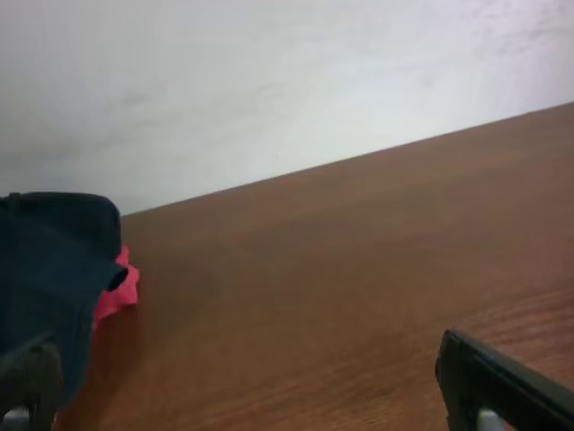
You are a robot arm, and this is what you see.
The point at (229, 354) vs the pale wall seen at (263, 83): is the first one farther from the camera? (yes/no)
No
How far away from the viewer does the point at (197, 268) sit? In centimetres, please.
44.6 cm
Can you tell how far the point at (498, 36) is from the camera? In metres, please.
0.645 m
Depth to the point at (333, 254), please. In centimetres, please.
43.3 cm
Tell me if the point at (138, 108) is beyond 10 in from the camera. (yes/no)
Yes
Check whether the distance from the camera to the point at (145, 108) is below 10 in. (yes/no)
No
